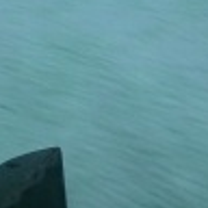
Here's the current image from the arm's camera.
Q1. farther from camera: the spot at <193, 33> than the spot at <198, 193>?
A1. Yes

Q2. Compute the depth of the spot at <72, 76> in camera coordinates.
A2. It's about 157 millimetres away.

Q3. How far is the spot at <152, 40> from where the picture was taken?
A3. I'd estimate 156 millimetres.

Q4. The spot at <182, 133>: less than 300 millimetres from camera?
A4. Yes

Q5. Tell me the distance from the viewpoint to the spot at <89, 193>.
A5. It's about 135 millimetres away.

